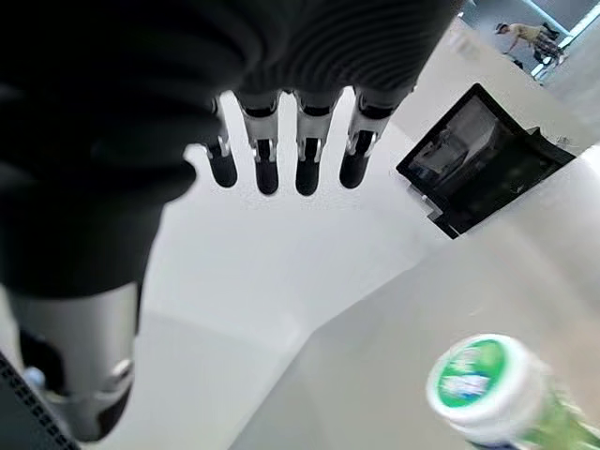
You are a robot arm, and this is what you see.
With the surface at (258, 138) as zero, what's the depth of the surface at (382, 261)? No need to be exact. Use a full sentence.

Behind the surface at (258, 138), at a greater camera distance, sits the surface at (382, 261), by 66 cm.

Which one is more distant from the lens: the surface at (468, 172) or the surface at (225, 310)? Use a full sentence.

Depth comparison of the surface at (468, 172) and the surface at (225, 310): the farther is the surface at (468, 172).

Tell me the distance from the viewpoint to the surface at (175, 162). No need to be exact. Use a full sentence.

From the lens, the surface at (175, 162) is about 6 cm away.

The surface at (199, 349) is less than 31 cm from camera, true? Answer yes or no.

no

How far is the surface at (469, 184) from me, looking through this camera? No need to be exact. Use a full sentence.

The surface at (469, 184) sits 109 cm from the camera.

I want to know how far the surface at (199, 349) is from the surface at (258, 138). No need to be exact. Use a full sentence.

Between the surface at (199, 349) and the surface at (258, 138), the distance is 51 cm.

